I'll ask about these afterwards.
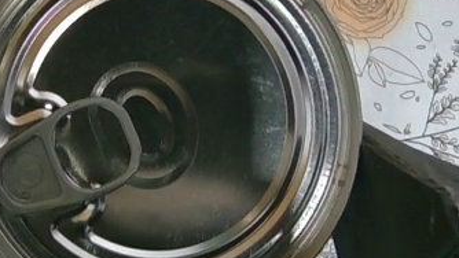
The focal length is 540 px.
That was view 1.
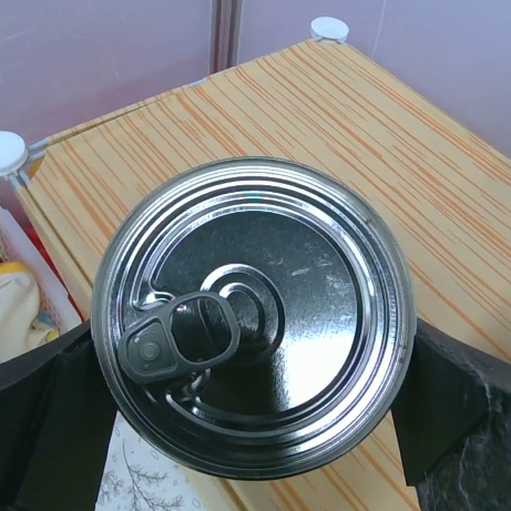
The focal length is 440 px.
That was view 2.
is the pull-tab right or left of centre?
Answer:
left
